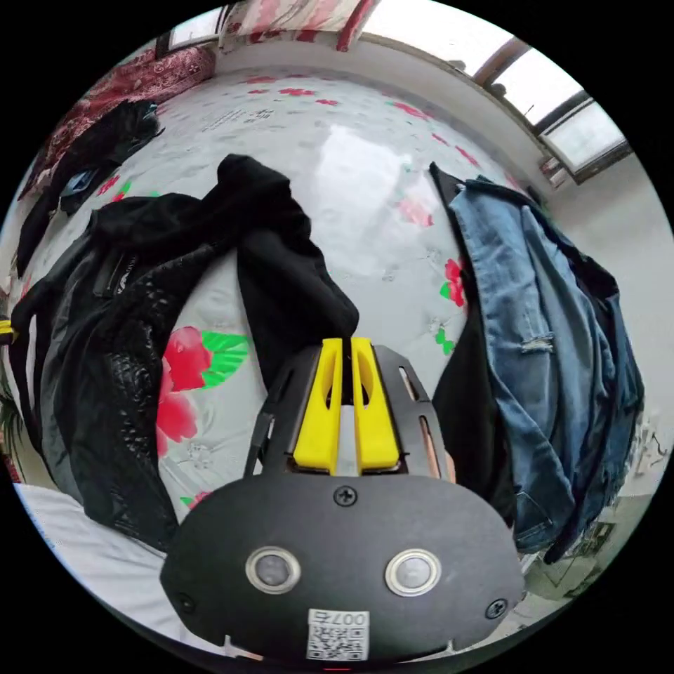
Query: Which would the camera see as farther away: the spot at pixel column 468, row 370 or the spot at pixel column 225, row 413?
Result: the spot at pixel column 468, row 370
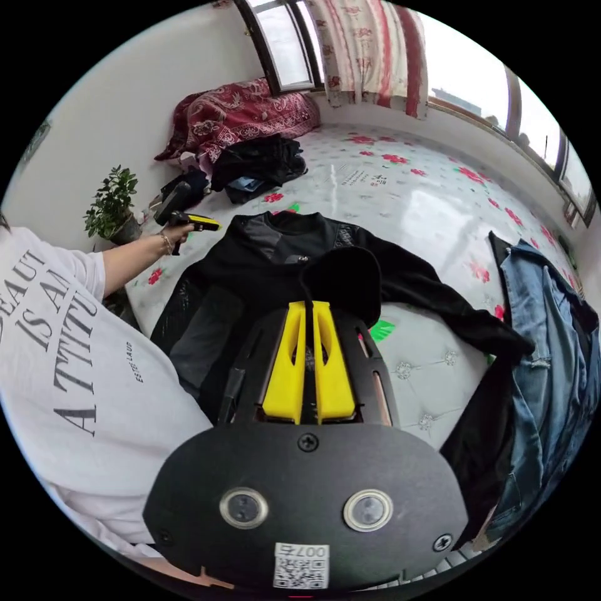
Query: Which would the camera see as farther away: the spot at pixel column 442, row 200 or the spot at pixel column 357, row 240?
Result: the spot at pixel column 442, row 200
